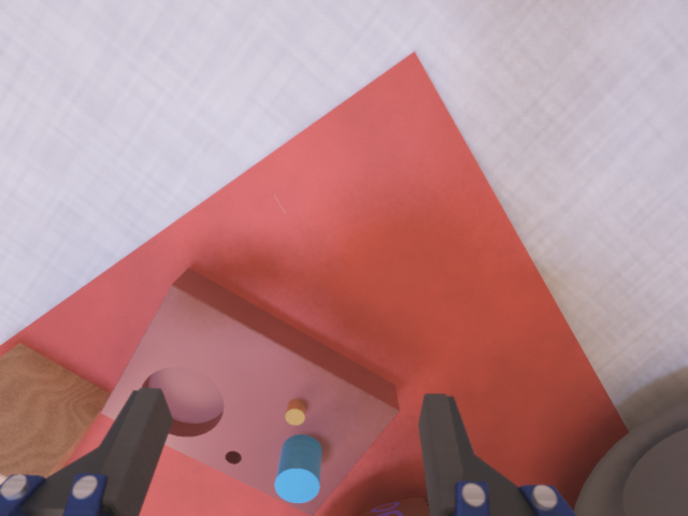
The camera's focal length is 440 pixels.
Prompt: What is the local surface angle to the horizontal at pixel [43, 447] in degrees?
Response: 90 deg

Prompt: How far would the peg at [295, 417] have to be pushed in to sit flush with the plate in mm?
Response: 7 millimetres

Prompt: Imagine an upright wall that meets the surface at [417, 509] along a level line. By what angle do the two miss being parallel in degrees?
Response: 23 deg

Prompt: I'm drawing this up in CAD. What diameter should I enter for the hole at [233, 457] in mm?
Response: 8 millimetres

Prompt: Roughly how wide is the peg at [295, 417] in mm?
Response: 8 millimetres

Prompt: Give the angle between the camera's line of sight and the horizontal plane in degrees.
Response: 71 deg

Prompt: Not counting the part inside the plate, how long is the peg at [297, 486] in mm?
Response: 20 millimetres

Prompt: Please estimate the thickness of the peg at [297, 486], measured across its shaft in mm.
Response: 19 millimetres

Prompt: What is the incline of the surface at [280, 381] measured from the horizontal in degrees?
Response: 0 deg

